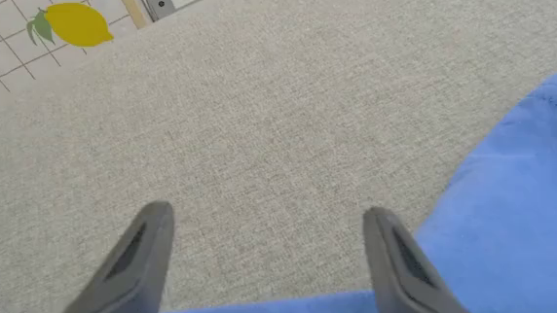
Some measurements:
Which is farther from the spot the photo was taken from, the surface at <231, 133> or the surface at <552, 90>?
That's the surface at <231, 133>.
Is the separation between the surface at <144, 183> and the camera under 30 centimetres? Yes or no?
Yes.
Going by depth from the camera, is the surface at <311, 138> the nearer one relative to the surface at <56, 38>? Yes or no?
Yes.
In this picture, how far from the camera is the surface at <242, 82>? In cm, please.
That's 24.5 centimetres.
